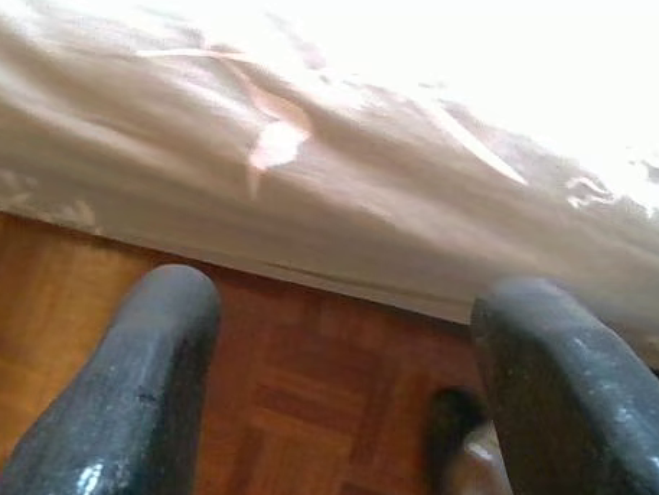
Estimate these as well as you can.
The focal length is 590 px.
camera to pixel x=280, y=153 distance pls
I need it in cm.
Estimated at 29.8 cm.
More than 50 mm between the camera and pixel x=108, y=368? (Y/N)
Y
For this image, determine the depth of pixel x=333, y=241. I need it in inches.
It's 13.0 in away.
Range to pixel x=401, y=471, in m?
0.711 m or so.
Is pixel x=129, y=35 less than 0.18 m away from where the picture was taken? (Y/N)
N
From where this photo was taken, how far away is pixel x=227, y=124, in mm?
Maybe 299 mm.
